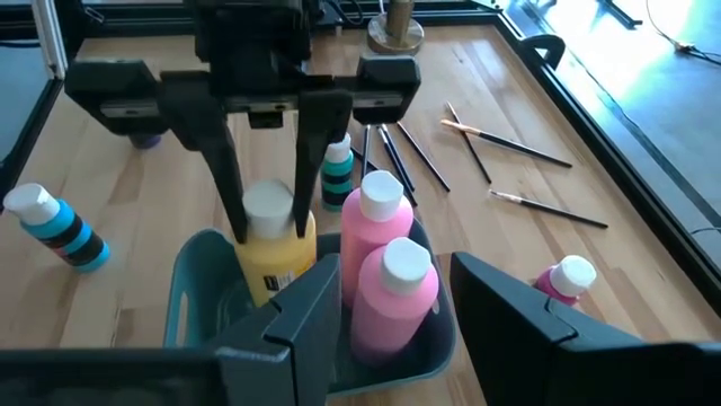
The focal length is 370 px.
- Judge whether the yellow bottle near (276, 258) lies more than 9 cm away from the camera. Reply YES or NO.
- YES.
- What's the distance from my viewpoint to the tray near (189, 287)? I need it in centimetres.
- Roughly 29.3 cm.
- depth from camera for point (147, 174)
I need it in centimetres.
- Roughly 43.0 cm.
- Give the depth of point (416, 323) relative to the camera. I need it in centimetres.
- Roughly 22.8 cm.
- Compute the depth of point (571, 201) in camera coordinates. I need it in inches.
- Roughly 17.9 in.
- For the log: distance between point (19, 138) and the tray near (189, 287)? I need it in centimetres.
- Roughly 36.0 cm.
